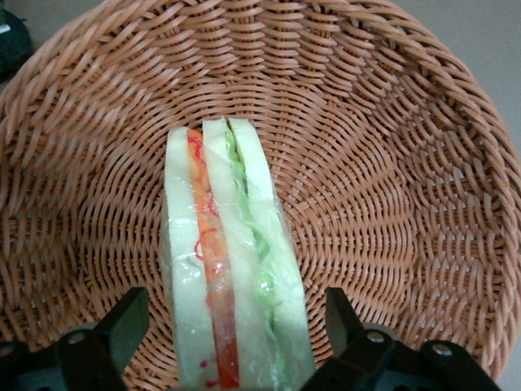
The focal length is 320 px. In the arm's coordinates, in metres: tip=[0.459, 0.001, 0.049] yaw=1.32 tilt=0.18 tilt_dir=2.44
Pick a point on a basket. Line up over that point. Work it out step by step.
Basket: pixel (391, 155)
Going straight down, the gripper lands at: (239, 300)
Error right in the image ≈ 0.100 m
Error up in the image ≈ 0.080 m
Image right, in the arm's axes = (cos(yaw), sin(yaw)) = (cos(1.32), sin(1.32)) = (0.248, 0.969)
Image up, in the arm's axes = (-sin(yaw), cos(yaw)) = (-0.969, 0.248)
Move = error right * image right + error up * image up = 0.100 * (0.248, 0.969) + 0.080 * (-0.969, 0.248) = (-0.053, 0.117) m
Target = tip + move = (0.459, 0.001) + (-0.053, 0.117) = (0.406, 0.118) m
Length of the move = sqrt((-0.053)^2 + 0.117^2) = 0.128 m
Lined up before moving (within 0.02 m)? 0.128 >= 0.02, so no
